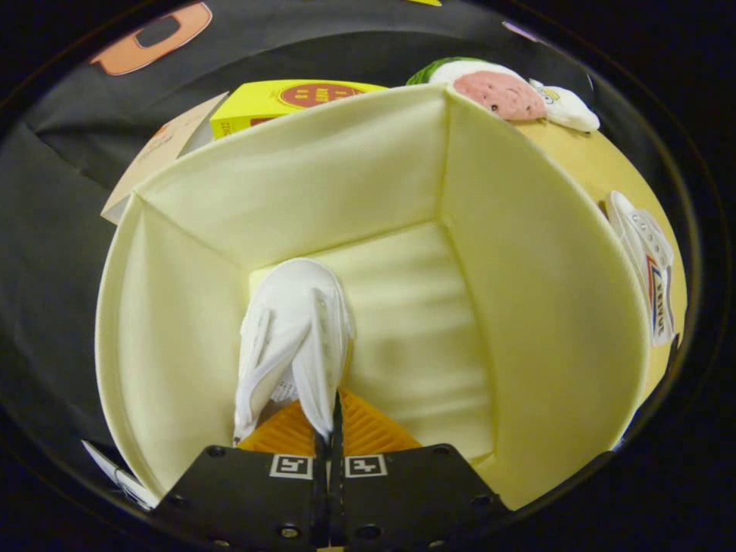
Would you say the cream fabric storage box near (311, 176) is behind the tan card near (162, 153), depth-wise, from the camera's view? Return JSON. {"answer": false}
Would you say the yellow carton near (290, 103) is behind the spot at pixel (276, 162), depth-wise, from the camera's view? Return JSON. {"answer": true}
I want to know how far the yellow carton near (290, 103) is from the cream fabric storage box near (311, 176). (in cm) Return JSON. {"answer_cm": 20.3}
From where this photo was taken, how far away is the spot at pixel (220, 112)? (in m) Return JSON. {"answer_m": 0.187}
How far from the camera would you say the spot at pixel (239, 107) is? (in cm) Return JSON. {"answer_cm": 19.4}
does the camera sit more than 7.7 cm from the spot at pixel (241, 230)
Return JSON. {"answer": true}
